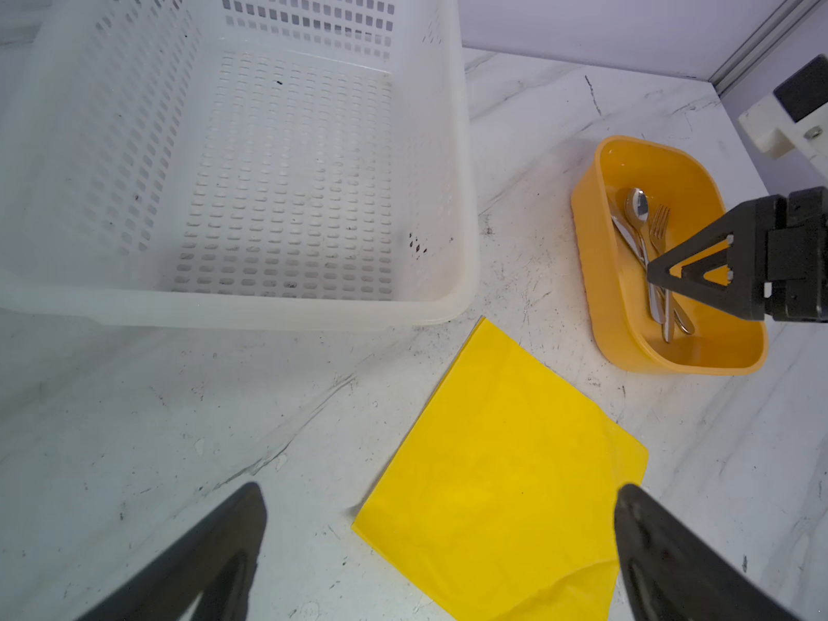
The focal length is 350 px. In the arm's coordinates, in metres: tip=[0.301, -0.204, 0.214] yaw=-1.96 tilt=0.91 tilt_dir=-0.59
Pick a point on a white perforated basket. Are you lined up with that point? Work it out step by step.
White perforated basket: pixel (223, 173)
Spot straight below the gripper: (377, 487)
Gap right in the picture ≈ -0.154 m
Gap up in the picture ≈ 0.238 m
Picture right, in the arm's axes = (cos(yaw), sin(yaw)) = (cos(-1.96), sin(-1.96)) = (-0.379, -0.925)
Picture up, in the arm's axes = (-sin(yaw), cos(yaw)) = (0.925, -0.379)
Move = gap right · picture right + gap up · picture up = -0.154 · (-0.379, -0.925) + 0.238 · (0.925, -0.379) = (0.279, 0.052) m
Goal = tip + move = (0.301, -0.204) + (0.279, 0.052) = (0.580, -0.152) m
Distance to move = √(0.279² + 0.052²) = 0.284 m
Lined up (within 0.02 m)? 0.284 ≥ 0.02, so no
